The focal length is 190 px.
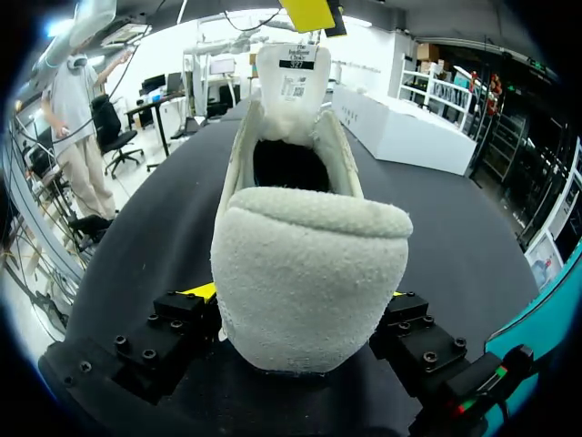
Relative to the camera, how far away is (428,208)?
225mm

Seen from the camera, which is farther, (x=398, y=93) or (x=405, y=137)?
(x=398, y=93)

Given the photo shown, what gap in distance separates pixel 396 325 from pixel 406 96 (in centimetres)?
512.2

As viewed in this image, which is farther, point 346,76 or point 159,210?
point 346,76

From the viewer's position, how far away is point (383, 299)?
57mm

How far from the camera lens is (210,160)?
28.5cm

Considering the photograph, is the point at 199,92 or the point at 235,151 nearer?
the point at 235,151

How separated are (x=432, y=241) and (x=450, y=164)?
11.31 inches

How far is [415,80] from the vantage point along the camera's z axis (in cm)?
303.6

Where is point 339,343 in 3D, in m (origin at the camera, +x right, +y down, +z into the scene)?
(0.019, 0.051, 0.062)

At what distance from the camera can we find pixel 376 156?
1.047 ft

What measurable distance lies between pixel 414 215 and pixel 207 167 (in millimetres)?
300

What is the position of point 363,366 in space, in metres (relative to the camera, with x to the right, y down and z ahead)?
(0.048, 0.102, 0.093)

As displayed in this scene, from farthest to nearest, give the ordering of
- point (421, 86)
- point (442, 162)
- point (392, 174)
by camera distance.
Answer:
point (421, 86)
point (442, 162)
point (392, 174)

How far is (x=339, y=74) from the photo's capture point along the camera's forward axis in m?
3.012

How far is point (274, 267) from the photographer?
52mm

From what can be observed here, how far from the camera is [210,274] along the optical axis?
5.58 inches

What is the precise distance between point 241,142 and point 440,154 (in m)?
0.413

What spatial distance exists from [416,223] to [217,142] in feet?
1.201

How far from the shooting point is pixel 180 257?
0.494 ft

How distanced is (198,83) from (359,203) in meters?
2.123

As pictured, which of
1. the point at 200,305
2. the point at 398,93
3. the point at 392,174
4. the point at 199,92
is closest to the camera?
the point at 200,305

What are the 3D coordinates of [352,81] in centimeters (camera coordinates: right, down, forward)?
(126.1, -280.2, 321.3)
